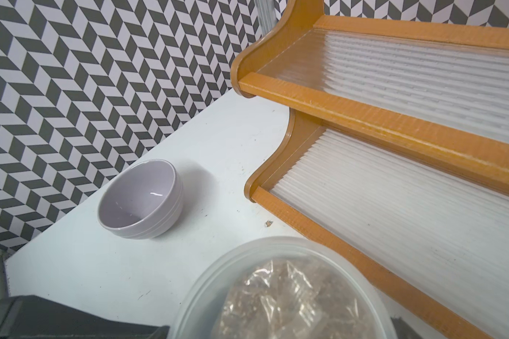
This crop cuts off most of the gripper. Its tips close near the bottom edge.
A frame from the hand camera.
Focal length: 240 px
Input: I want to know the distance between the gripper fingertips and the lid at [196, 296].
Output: Approx. 3.3 centimetres.
